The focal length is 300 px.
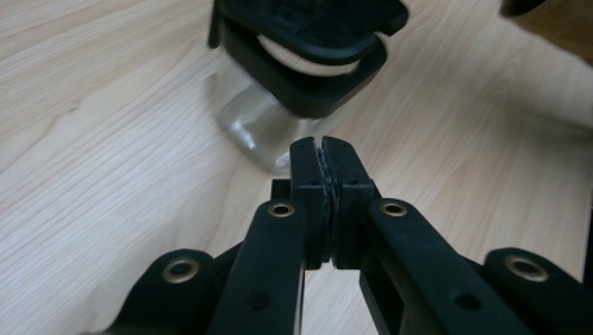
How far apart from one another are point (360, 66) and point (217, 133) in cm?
10.9

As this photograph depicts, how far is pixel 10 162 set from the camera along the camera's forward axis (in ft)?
0.546

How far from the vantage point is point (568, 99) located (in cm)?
35.2

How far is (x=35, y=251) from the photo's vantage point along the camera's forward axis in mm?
152

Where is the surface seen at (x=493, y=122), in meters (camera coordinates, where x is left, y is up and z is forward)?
(-0.193, 0.045, 0.296)

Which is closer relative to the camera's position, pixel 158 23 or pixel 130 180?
pixel 130 180

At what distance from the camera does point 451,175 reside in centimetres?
25.0

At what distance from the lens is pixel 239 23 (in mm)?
140

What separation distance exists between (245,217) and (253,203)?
0.011m

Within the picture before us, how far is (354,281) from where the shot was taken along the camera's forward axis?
189 mm

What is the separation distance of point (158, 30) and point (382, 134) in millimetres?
197

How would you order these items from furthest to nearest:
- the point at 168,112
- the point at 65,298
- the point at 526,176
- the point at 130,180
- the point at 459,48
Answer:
1. the point at 459,48
2. the point at 526,176
3. the point at 168,112
4. the point at 130,180
5. the point at 65,298

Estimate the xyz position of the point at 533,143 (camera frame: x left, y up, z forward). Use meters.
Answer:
(-0.235, 0.025, 0.298)

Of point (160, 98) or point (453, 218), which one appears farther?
point (453, 218)

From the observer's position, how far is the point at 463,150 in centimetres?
26.7

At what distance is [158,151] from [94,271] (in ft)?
0.248

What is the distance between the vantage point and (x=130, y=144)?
0.621 ft

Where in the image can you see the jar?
(259,122)
